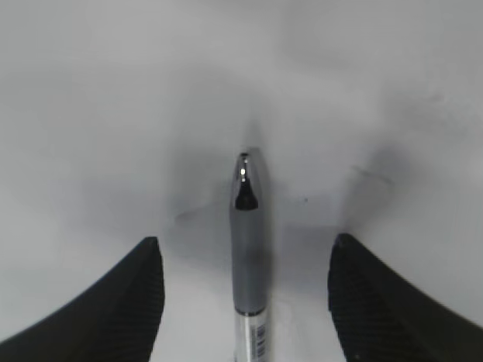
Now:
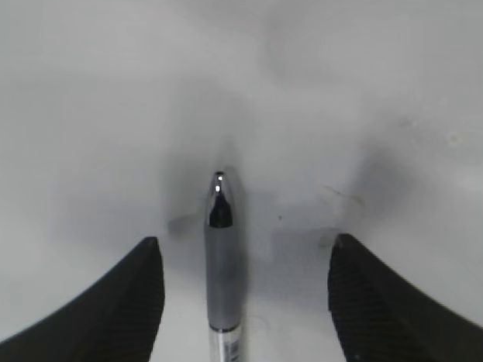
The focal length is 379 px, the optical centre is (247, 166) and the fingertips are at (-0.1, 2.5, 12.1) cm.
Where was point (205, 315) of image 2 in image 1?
[231, 297]
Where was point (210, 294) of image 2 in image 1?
[236, 276]
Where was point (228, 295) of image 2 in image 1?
[254, 279]
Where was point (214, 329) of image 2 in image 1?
[240, 313]
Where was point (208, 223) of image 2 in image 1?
[233, 205]
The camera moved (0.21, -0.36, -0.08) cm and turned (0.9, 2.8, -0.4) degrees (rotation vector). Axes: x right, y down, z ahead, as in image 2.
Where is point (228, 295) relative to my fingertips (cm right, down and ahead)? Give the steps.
Same point in image 1: (254, 279)
Lens distortion: small
With the camera's turn undone = (254, 279) rotated by (-0.9, -2.8, 0.4) degrees = (235, 286)
Parallax in y = 286 - 295 = -9 px, too small to triangulate
Depth by eye ≈ 13.0 cm
Right of the camera = (x - centre x) × depth / focal length = (228 - 247) × 13.0 / 379 = -0.7 cm
Down from the camera = (y - centre y) × depth / focal length = (295 - 166) × 13.0 / 379 = 4.4 cm
Offset = (right, down, depth) - fingertips = (-0.7, 4.4, 13.0) - (-0.1, 2.5, 12.1) = (-0.6, 1.9, 0.9) cm
If I closed now, would that point be between the fingertips? no
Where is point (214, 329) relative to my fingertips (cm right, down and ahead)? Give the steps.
Same point in image 1: (240, 313)
Lens distortion: small
With the camera's turn undone = (240, 313) rotated by (-0.9, -2.8, 0.4) degrees = (220, 320)
Parallax in y = 320 - 329 = -9 px, too small to triangulate
Depth by eye ≈ 13.5 cm
Right of the camera = (x - centre x) × depth / focal length = (214 - 247) × 13.5 / 379 = -1.2 cm
Down from the camera = (y - centre y) × depth / focal length = (329 - 166) × 13.5 / 379 = 5.8 cm
Offset = (right, down, depth) - fingertips = (-1.2, 5.8, 13.5) - (-0.1, 2.5, 12.1) = (-1.1, 3.3, 1.4) cm
If I closed now, would that point be between the fingertips? no
